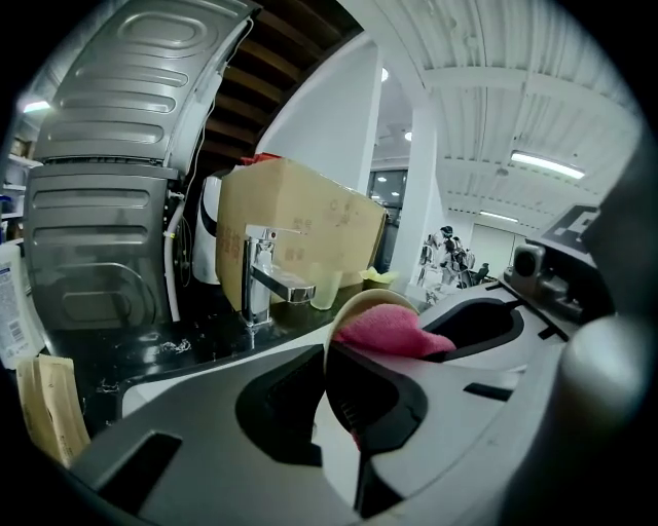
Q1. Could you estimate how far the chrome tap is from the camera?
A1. about 192 mm

